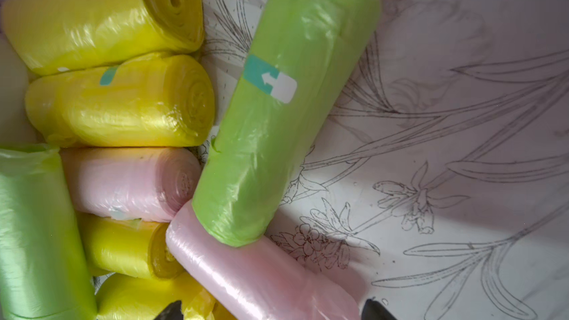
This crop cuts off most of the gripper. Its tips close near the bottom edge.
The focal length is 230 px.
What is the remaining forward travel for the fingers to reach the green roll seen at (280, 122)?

4.4 cm

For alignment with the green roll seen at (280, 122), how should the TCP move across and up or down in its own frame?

0.2 cm right, 6.6 cm up

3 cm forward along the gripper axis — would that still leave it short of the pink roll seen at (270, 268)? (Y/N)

Y

